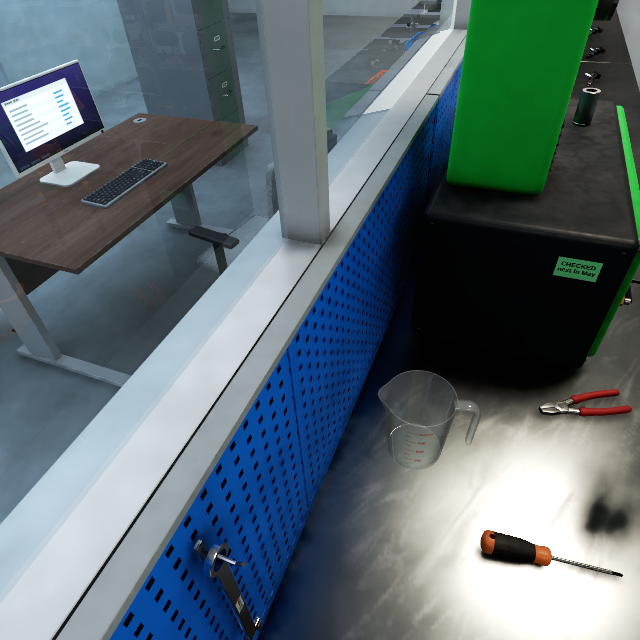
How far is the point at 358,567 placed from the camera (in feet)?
2.415

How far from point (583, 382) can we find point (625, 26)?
15.994ft

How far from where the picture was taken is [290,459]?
64.1 cm

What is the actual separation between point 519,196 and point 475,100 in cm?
19.8

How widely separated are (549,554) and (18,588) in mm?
691

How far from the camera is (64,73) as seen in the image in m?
2.086

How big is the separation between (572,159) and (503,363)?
0.456 meters

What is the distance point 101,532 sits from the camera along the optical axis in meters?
0.377

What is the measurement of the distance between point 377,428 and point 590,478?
14.82 inches

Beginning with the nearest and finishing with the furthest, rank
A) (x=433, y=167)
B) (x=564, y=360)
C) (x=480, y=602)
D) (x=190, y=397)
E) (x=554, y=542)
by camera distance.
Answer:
(x=190, y=397), (x=480, y=602), (x=554, y=542), (x=564, y=360), (x=433, y=167)

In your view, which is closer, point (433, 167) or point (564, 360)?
point (564, 360)

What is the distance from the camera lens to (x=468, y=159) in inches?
35.13

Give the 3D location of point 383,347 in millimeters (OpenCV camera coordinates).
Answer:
(144, 63, 1083)

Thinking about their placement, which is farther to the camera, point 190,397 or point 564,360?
point 564,360

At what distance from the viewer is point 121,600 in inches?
13.30

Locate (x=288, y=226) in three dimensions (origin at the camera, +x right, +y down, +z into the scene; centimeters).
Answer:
(-4.4, -13.1, 66.6)

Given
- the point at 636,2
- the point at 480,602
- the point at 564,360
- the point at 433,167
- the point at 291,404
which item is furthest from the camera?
the point at 636,2

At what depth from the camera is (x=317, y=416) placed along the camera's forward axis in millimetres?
723

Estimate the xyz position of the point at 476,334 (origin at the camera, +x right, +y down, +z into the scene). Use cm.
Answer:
(33.3, 3.1, 101.2)

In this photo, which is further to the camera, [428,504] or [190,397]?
[428,504]

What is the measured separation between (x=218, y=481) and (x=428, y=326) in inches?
27.68

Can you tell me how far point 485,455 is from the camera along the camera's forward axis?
0.869 m

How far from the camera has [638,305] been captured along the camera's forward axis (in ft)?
3.769
